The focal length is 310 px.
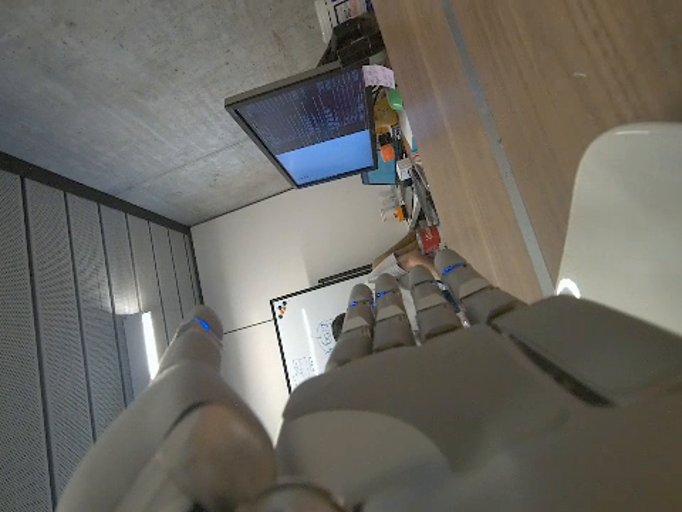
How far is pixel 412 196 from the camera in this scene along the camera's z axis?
5.535ft

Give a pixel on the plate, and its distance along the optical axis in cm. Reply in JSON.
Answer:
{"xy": [668, 226], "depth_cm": 12.6}

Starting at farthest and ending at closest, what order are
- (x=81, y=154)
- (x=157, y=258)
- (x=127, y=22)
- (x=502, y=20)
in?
(x=157, y=258) > (x=81, y=154) > (x=127, y=22) > (x=502, y=20)

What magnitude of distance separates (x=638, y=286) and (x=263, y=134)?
37.34 inches

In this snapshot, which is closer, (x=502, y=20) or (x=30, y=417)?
(x=502, y=20)

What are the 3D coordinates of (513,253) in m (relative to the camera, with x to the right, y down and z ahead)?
(0.150, -0.001, 0.297)

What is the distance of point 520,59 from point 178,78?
1370mm

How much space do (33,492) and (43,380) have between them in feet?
1.230

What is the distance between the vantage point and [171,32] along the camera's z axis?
1050mm

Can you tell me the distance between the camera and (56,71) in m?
1.025

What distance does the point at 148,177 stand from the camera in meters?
1.747

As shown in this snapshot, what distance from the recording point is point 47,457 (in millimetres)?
1093

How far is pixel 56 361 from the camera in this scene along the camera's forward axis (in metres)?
1.227

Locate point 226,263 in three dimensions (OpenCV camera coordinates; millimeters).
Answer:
(-920, 59, 2420)

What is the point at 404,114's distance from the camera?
3.718ft

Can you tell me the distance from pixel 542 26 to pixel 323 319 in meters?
1.900

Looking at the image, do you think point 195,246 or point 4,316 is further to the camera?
point 195,246

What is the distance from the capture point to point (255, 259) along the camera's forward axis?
2.385 meters
